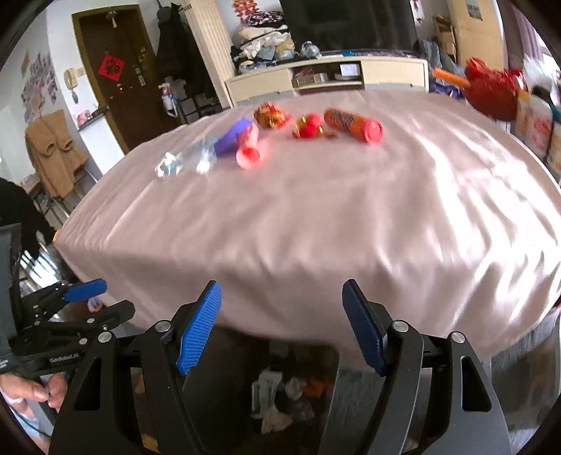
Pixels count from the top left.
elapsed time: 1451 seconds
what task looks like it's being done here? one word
cleaning
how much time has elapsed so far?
1451 seconds
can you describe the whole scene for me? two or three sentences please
a table covered in a shiny pinkish cloth fills most of the view, with a handful of colorful items like a red can and crumpled wrappers near its far side. two black gripper fingers reach in from the bottom, above a dark open bin with some litter inside. behind the table there's a cluttered room with a wooden door on the left.
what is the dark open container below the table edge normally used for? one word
trash
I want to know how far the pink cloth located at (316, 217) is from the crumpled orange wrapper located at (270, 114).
0.238 m.
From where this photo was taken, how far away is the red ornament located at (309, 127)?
0.250 m.
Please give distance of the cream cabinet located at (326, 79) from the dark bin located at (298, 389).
1.719 m.
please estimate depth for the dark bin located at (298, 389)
0.338 m.
